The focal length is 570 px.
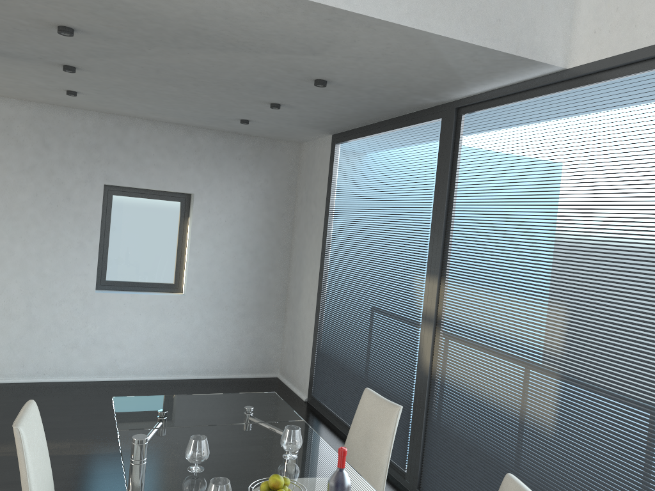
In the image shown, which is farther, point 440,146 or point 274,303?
point 274,303

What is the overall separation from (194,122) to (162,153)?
1.67 feet

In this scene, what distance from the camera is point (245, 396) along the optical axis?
3.35 m

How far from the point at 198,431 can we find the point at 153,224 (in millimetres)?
3782

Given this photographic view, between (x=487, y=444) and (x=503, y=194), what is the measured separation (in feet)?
4.75

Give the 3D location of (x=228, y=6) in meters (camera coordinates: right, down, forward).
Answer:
(-0.44, -1.05, 2.50)

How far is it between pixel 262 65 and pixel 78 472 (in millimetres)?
2897

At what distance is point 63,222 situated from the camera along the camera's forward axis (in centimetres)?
557

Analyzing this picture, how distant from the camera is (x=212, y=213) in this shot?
6.14 m

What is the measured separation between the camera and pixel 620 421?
8.21 feet

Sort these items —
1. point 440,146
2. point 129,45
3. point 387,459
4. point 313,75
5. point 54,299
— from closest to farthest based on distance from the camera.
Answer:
point 387,459, point 129,45, point 313,75, point 440,146, point 54,299

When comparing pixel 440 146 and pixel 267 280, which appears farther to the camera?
pixel 267 280

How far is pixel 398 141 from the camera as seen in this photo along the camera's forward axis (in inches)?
175

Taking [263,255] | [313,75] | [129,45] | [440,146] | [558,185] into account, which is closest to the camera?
[558,185]

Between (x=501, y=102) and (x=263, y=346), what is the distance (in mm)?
4072

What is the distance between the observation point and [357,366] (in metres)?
4.78

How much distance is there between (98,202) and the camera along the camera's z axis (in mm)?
5683

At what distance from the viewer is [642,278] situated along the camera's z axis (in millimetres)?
2439

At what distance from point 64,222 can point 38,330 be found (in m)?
1.09

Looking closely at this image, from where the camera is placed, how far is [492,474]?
3210mm

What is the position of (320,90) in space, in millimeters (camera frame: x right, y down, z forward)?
(-50, -1059, 3873)

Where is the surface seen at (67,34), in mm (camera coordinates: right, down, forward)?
(-1387, -1128, 3025)
